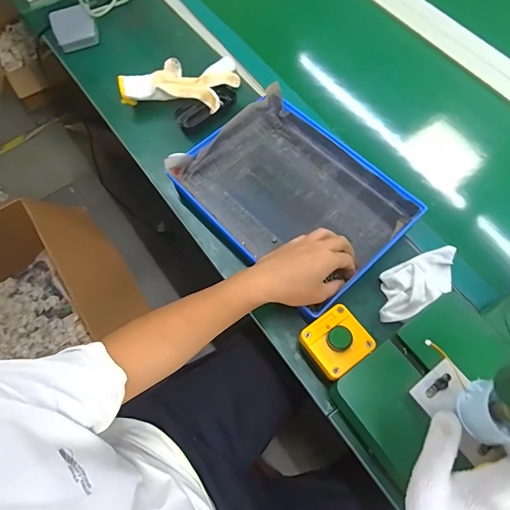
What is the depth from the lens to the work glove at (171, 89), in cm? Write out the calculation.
Opposite edges: (117, 86), (240, 84)
Real span parallel to the image plane: about 21.7 cm
Span in the image = sqrt((240 - 117)^2 + (86 - 84)^2) = 123 px
Focal length: about 390 px
Depth = focal length * real span / span in the image = 390 * 21.7 / 123 = 68.8 cm
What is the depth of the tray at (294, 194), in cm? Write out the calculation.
Opposite edges: (225, 124), (371, 266)
Real span parallel to the image plane: about 31.1 cm
Span in the image = sqrt((371 - 225)^2 + (266 - 124)^2) = 204 px
Depth = focal length * real span / span in the image = 390 * 31.1 / 204 = 59.5 cm
